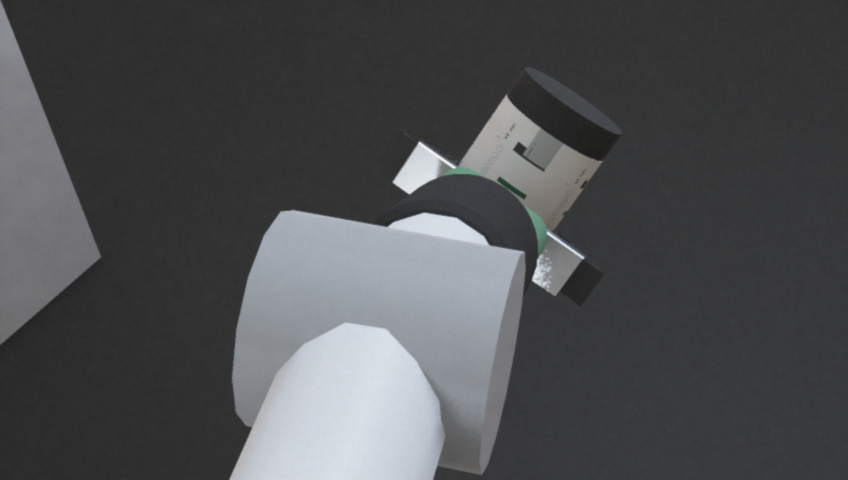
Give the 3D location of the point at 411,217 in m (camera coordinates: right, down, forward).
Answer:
(-0.004, -0.008, 0.452)

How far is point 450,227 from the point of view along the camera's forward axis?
0.437 meters

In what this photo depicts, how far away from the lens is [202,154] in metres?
1.833

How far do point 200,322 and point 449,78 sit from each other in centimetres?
52.2

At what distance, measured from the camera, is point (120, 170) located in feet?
5.972

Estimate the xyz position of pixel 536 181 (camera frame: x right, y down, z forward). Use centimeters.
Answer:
(5.1, -2.6, 59.4)

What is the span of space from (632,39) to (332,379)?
166.5 cm

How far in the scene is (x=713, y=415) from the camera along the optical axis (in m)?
1.573

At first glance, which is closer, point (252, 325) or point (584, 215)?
point (252, 325)

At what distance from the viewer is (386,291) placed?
361mm

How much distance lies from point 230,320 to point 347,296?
133.2 cm

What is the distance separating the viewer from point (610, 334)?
164.3 cm

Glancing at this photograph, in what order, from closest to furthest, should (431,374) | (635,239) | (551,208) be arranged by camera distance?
1. (431,374)
2. (551,208)
3. (635,239)

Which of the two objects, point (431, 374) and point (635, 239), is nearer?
point (431, 374)

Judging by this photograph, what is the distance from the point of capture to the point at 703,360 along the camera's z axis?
1618mm

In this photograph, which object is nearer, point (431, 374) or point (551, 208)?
point (431, 374)

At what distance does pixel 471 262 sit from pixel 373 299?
0.030 meters

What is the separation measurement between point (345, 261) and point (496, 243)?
0.095m

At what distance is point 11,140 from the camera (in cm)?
147.9

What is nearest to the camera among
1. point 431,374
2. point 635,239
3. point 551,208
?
point 431,374

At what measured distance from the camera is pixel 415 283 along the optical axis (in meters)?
0.363

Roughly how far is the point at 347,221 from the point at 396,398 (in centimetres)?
6.9

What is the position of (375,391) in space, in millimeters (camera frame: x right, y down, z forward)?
(-13, 39, 342)
